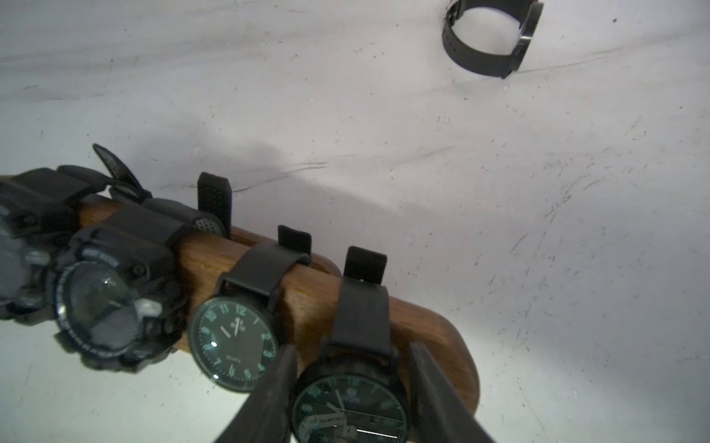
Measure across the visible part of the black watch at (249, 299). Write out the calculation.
Physical span ≈ 2.9 cm
Edge pixels: (218, 278), (281, 322)
Apparent span = sqrt((281 - 218)^2 + (322 - 278)^2) = 77 px
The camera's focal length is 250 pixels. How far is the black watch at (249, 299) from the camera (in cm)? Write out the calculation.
Depth = focal length * physical span / apparent span = 250 * 2.9 / 77 = 9.4 cm
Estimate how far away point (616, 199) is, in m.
0.184
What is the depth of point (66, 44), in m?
0.235
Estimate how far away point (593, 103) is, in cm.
19.5
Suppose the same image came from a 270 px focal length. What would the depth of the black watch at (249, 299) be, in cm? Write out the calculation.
Depth = focal length * physical span / apparent span = 270 * 2.9 / 77 = 10.2 cm
